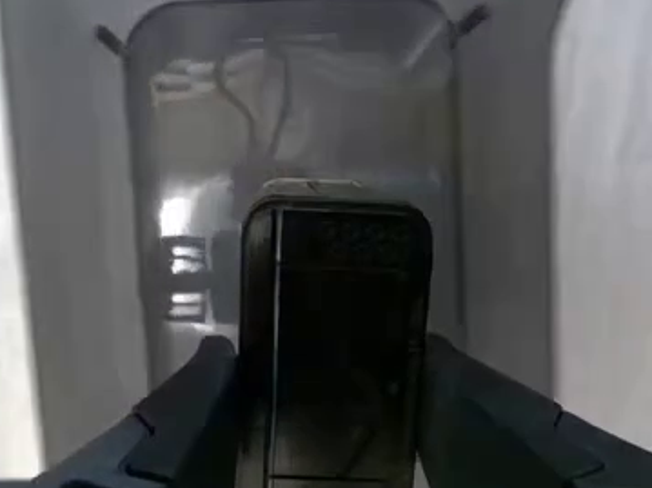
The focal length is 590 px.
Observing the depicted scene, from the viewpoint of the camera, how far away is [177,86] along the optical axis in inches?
8.26

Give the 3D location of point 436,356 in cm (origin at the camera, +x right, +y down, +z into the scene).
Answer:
(1.7, 1.8, 9.6)

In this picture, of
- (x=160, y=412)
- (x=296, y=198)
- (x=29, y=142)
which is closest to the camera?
(x=160, y=412)

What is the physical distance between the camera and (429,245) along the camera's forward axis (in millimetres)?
99

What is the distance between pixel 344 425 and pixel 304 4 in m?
0.162

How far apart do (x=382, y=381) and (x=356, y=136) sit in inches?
5.27

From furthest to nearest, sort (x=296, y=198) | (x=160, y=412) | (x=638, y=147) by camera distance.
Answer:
(x=638, y=147) > (x=296, y=198) > (x=160, y=412)

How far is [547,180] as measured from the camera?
0.229 metres

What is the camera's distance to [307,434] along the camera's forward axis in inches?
3.92

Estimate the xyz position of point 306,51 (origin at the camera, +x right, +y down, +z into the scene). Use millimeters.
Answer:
(-8, -69, 213)

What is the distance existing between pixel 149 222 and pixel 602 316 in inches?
6.93

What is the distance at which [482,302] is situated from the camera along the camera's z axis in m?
0.229

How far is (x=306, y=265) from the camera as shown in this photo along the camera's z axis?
0.097 metres

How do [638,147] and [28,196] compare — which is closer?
[28,196]

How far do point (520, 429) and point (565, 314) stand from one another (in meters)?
0.177

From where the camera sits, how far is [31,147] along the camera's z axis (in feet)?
0.675

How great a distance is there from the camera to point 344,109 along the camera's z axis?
0.711ft

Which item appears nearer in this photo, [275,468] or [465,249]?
[275,468]

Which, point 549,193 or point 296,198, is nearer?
point 296,198

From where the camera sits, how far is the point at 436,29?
8.60 inches

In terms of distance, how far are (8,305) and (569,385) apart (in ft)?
0.712

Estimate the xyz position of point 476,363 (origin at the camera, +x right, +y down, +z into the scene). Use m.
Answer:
(0.023, 0.019, 0.094)
